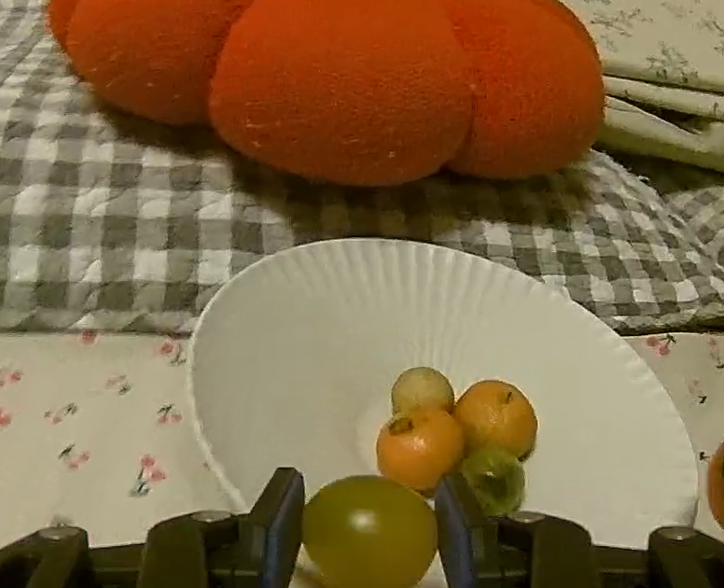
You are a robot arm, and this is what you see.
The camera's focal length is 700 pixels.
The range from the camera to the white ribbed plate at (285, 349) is 283 millimeters.
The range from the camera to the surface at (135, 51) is 308 millimeters.
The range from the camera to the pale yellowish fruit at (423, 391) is 281 millimeters.
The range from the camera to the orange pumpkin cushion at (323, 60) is 299 millimeters.
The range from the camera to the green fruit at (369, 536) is 144 millimeters.
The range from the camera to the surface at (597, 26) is 568 millimeters.
